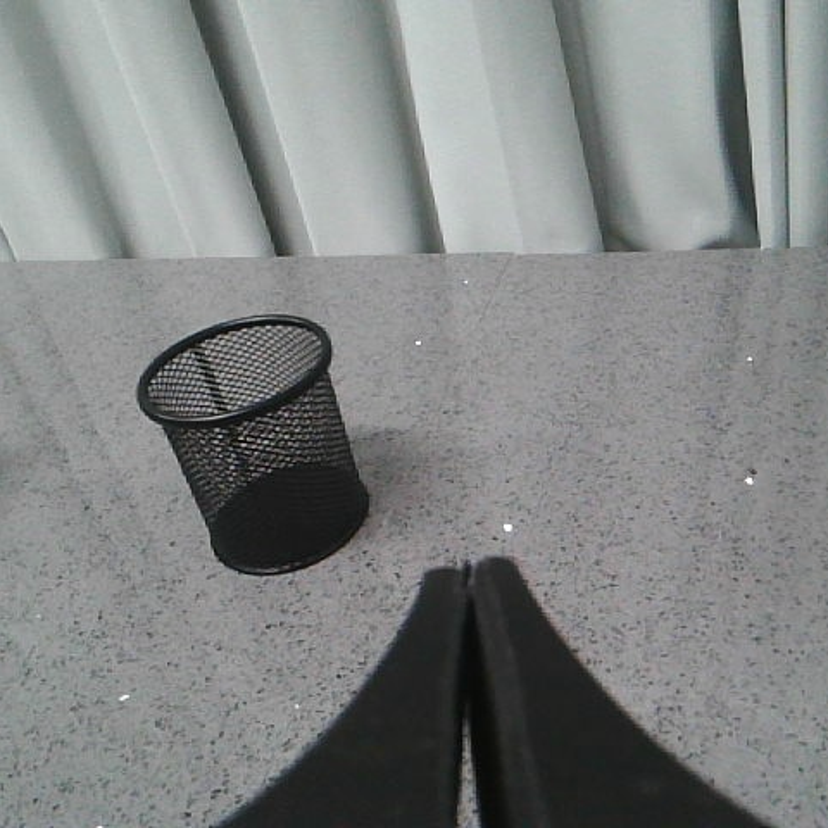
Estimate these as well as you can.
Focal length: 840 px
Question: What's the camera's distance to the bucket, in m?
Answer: 0.362 m

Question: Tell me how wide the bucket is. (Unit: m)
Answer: 0.075 m

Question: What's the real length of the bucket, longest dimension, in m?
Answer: 0.126 m

